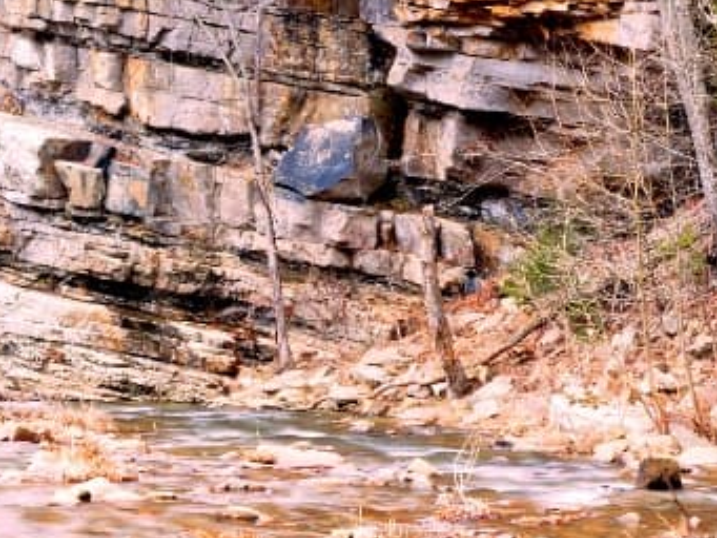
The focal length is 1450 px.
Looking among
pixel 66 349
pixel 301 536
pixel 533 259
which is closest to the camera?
pixel 301 536

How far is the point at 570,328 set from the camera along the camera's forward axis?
20241 mm

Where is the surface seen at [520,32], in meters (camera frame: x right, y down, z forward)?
(2.79, -4.08, 24.98)

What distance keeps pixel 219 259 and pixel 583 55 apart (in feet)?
24.8

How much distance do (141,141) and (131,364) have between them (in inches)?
192

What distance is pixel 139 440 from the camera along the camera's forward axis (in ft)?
51.1

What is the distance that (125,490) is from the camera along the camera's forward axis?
11134 mm

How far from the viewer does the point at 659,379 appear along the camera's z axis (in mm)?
17334

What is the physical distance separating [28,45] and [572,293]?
1495 cm

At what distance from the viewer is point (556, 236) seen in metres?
22.2

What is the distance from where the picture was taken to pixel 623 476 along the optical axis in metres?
12.7

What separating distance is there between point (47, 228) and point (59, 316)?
207 cm

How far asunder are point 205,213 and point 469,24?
615 cm

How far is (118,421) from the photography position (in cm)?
1907

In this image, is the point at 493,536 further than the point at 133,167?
No

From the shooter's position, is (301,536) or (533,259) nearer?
(301,536)

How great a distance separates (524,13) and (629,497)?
14.6 m

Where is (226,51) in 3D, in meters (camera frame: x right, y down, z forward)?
(-2.54, -4.18, 27.60)

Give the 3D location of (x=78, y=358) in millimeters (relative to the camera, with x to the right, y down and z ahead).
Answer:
(-5029, 1610, 25913)

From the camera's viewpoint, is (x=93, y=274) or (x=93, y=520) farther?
(x=93, y=274)

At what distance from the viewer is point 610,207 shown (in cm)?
1973

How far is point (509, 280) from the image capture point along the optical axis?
73.3ft

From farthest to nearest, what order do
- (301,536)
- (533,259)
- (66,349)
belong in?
(66,349) → (533,259) → (301,536)
